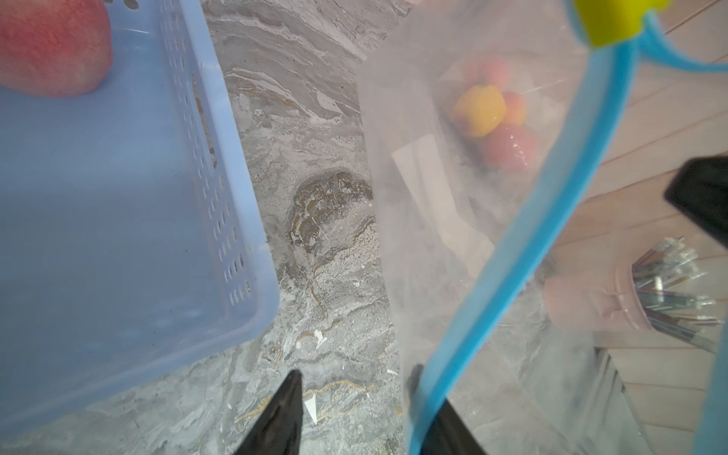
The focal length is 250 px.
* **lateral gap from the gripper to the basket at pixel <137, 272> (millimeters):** left 144
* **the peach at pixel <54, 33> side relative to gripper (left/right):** left
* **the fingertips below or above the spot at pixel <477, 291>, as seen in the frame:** below
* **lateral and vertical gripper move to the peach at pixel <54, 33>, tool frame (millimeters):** left 159, up 115
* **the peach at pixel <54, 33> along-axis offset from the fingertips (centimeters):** 10.2
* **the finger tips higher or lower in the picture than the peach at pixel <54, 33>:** lower
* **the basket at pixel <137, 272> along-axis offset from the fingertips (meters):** 0.076
